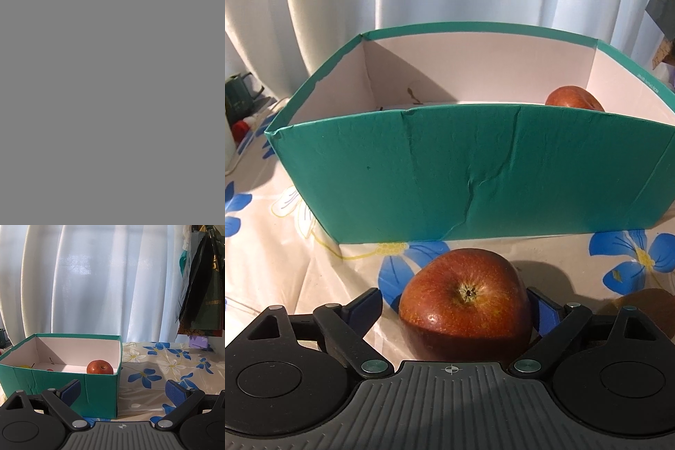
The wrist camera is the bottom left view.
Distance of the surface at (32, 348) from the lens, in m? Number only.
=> 0.418
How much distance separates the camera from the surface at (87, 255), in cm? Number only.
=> 51.7
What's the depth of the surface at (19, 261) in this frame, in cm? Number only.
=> 47.8
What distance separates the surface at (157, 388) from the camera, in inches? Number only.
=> 13.8
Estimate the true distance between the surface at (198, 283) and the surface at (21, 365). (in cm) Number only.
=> 56.3
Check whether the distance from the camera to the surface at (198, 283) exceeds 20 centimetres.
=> Yes
